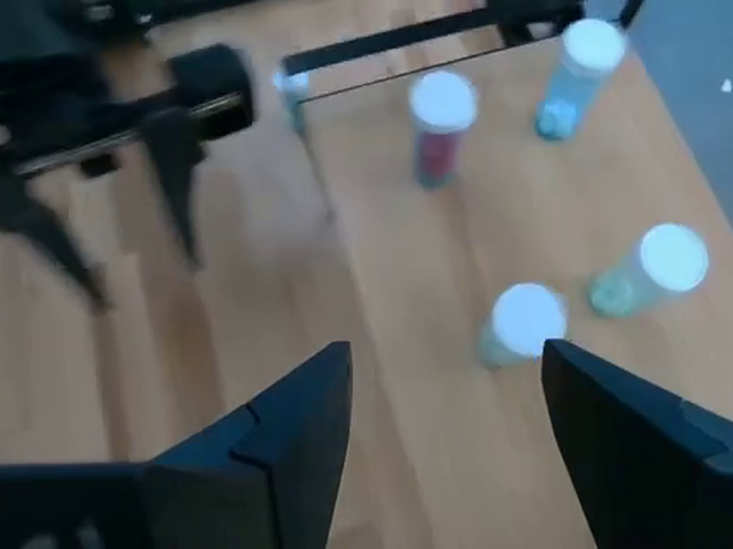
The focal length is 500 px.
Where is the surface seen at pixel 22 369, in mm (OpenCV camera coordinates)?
(-256, 71, 391)

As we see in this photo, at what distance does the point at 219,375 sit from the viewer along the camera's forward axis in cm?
38.1

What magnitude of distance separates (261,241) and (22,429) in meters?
0.218

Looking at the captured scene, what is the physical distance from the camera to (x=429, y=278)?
0.240 m

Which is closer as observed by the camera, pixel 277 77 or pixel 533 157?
pixel 533 157

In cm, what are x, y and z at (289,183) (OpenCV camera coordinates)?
(-6.4, -7.6, 42.4)

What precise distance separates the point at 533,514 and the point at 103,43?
512mm

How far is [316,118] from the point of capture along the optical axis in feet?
0.884

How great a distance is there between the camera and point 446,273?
0.240 m

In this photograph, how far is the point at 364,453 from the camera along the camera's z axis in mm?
359

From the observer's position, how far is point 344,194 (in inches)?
10.07

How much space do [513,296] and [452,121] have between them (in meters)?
0.075

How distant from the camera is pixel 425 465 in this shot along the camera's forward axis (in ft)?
0.709

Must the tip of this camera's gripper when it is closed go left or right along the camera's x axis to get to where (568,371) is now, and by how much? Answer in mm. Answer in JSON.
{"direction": "right", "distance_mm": 17}

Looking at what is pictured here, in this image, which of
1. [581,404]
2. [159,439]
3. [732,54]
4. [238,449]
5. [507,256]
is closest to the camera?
[238,449]

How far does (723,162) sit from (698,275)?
4.659ft

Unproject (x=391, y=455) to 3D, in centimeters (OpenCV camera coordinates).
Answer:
(1.9, 13.1, 35.8)

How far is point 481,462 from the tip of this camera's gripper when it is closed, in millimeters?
129

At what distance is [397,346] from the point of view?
0.232m

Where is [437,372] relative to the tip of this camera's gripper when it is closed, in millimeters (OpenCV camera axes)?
(13, 27, 120)

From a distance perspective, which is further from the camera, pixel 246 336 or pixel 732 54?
pixel 732 54

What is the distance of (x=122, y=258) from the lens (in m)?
0.412

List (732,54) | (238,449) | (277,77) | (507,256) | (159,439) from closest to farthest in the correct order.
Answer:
(238,449) < (507,256) < (159,439) < (277,77) < (732,54)

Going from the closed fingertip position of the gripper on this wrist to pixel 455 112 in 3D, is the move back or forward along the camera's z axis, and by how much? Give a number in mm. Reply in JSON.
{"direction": "forward", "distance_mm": 89}

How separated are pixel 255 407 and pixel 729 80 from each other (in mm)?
1754

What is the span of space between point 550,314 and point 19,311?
407 mm

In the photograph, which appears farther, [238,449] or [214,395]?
[214,395]
